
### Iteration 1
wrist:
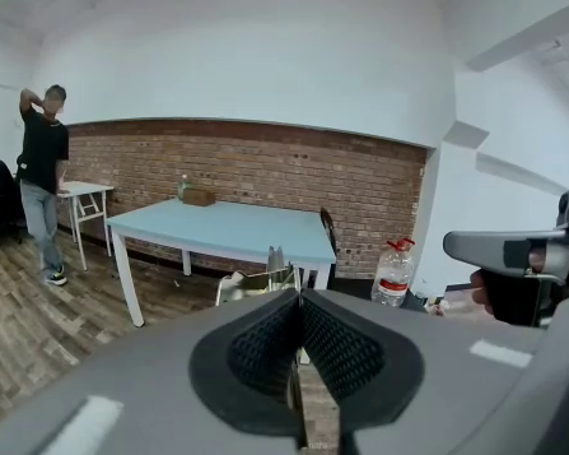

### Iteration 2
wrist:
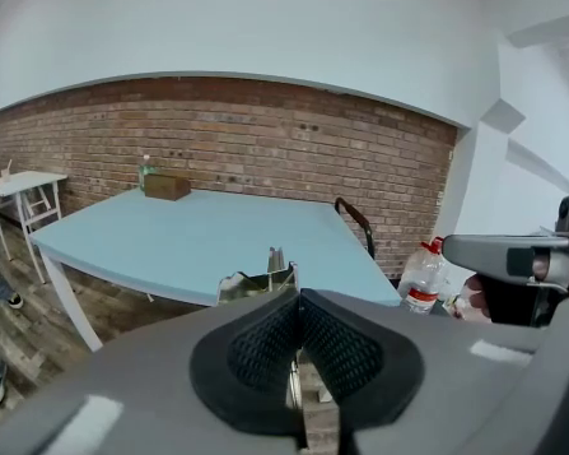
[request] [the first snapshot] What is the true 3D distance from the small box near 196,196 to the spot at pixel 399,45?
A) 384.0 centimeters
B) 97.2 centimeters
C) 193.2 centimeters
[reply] C
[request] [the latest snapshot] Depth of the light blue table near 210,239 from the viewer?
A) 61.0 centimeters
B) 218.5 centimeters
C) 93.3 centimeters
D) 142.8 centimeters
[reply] A
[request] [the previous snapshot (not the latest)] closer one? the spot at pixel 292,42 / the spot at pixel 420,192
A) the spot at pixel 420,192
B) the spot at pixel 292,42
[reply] B
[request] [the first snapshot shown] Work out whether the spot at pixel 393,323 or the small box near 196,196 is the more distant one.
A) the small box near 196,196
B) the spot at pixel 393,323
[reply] A
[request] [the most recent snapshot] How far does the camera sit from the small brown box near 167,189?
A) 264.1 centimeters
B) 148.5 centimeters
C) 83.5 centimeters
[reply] C
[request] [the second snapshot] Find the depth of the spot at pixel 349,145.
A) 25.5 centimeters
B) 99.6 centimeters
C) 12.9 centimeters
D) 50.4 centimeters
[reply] B
